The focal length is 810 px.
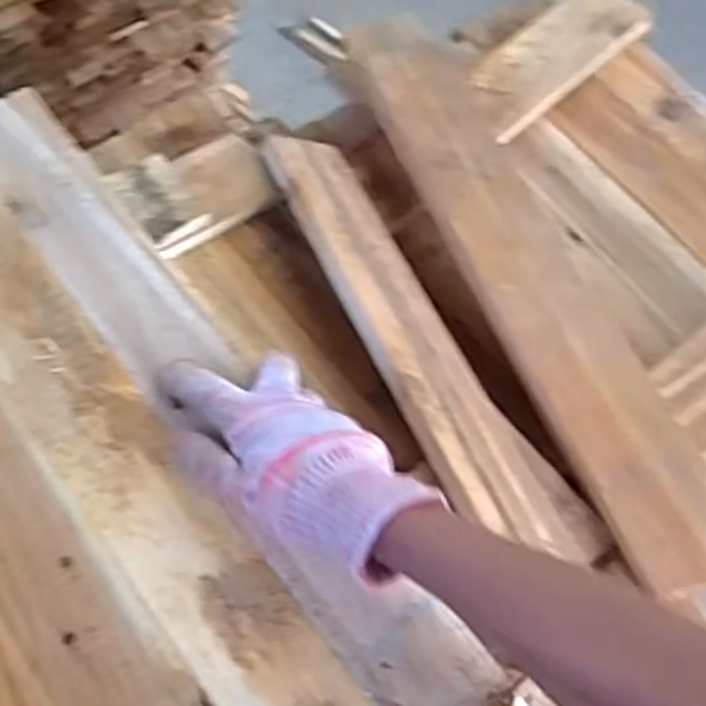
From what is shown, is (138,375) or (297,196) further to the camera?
(297,196)

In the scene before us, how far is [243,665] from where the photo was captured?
0.436 m

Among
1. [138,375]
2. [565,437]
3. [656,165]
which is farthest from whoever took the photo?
[656,165]

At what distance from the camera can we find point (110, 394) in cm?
49.7

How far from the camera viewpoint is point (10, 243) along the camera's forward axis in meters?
0.536

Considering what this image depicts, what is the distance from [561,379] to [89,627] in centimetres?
37.2

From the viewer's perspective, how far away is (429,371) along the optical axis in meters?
0.586

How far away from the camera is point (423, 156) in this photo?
0.702 meters

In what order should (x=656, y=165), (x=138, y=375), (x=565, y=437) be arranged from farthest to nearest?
(x=656, y=165)
(x=565, y=437)
(x=138, y=375)

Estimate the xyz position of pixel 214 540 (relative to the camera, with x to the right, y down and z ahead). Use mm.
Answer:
(-84, 112, 467)

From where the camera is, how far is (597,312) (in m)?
0.666

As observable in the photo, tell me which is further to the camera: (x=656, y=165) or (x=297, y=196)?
(x=656, y=165)

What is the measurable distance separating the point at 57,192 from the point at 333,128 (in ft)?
1.002

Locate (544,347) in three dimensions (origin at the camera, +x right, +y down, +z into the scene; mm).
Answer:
(135, -1, 627)

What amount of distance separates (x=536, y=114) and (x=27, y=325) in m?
0.527

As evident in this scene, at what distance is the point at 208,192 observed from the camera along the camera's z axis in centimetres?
63.6

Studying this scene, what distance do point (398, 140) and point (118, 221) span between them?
0.271 meters

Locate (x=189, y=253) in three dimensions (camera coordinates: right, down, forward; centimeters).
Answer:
(-13.1, -7.7, 63.1)

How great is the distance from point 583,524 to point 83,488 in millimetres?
344

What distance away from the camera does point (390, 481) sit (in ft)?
1.463

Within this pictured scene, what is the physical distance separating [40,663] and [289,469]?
0.174 m

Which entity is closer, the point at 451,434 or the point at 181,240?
the point at 451,434

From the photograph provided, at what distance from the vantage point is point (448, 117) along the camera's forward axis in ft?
2.364
